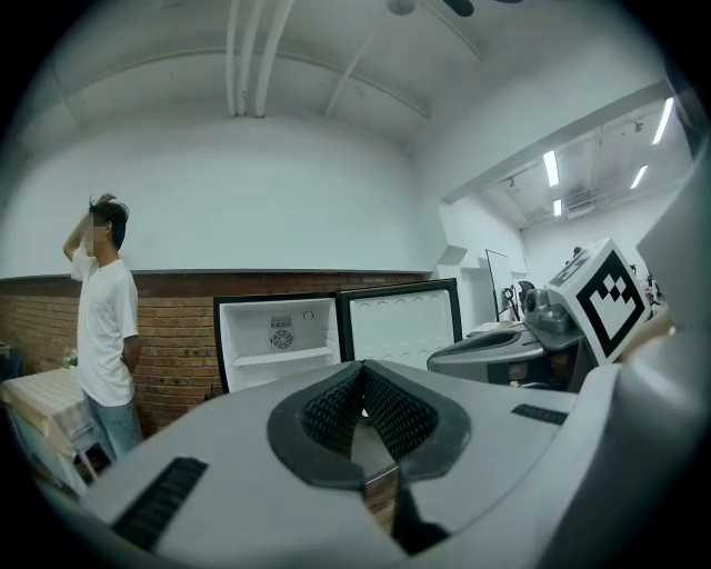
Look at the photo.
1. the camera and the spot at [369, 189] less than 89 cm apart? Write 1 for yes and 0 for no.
0
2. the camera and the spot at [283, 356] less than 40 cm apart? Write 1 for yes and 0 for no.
0
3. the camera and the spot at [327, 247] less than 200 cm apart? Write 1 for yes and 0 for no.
1
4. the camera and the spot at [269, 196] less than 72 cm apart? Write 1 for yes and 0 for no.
0
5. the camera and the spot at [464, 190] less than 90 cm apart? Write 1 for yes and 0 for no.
0
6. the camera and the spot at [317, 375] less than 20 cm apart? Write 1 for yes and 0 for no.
1
